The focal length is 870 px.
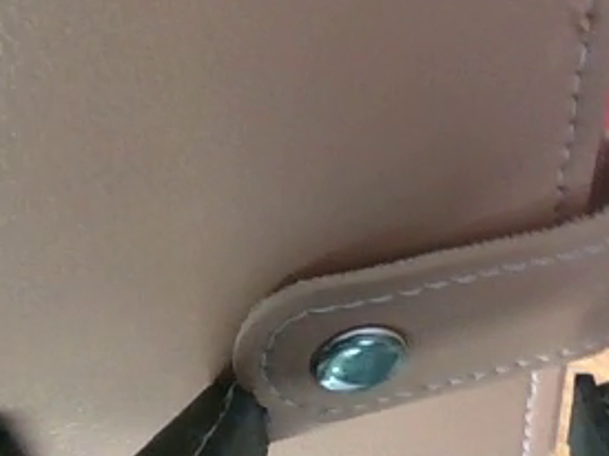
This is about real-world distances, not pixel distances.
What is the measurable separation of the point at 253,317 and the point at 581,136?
36mm

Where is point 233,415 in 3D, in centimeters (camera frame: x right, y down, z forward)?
(-0.7, 1.8, 8.9)

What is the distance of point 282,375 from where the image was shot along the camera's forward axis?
0.088 metres

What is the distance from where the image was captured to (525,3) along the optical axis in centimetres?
7.1

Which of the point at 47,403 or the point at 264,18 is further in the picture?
the point at 47,403

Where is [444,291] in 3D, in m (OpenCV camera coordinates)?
(0.014, 0.006, 0.086)

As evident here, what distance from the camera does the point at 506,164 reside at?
8.2 centimetres

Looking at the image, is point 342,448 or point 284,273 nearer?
point 284,273

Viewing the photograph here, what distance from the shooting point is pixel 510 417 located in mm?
110

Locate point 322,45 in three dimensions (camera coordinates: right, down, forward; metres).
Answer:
(0.001, -0.015, 0.071)

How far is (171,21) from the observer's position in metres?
0.067

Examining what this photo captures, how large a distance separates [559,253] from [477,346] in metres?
0.013

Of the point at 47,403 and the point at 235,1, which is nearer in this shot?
the point at 235,1

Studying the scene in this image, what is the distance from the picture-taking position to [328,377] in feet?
0.289

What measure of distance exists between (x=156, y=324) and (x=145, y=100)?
2.5cm

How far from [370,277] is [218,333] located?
0.053 ft

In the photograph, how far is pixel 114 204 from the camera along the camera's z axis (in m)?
0.077

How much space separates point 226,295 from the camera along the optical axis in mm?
86

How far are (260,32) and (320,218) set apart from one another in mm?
20

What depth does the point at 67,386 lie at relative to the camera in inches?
3.60

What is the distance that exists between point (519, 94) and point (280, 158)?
22 millimetres
